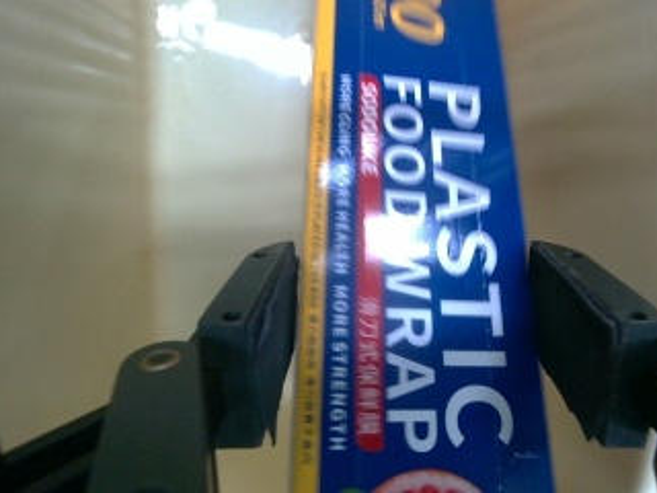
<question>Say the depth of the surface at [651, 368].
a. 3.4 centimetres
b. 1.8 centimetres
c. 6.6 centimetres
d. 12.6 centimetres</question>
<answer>c. 6.6 centimetres</answer>
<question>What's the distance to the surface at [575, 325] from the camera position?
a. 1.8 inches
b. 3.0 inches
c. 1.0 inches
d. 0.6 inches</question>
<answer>b. 3.0 inches</answer>
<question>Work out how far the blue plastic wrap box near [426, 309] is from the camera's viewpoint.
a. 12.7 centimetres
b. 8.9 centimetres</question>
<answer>b. 8.9 centimetres</answer>
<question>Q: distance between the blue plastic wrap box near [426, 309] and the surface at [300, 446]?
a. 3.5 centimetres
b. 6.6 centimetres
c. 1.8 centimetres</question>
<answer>a. 3.5 centimetres</answer>
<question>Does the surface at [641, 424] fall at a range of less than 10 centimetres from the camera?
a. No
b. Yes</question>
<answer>b. Yes</answer>
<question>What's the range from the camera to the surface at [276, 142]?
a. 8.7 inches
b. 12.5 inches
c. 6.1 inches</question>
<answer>a. 8.7 inches</answer>
